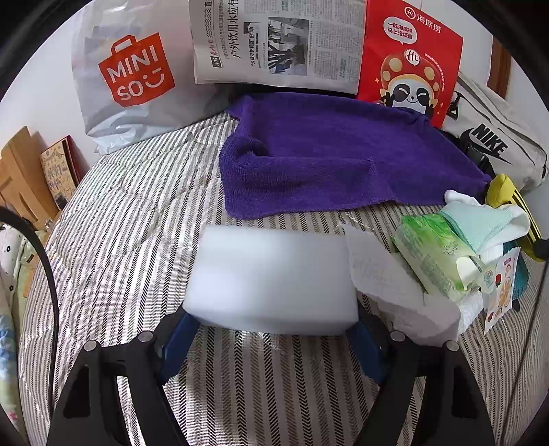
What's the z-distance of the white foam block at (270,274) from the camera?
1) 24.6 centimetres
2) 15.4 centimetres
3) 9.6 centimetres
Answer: 3
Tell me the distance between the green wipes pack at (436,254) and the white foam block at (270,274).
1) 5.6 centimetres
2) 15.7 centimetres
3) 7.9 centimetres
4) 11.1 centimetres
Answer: 4
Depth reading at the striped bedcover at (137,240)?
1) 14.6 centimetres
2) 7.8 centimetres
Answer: 1
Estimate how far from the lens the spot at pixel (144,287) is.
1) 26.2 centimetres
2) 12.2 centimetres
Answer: 2
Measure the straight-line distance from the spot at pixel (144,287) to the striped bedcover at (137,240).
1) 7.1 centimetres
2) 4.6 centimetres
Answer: 2
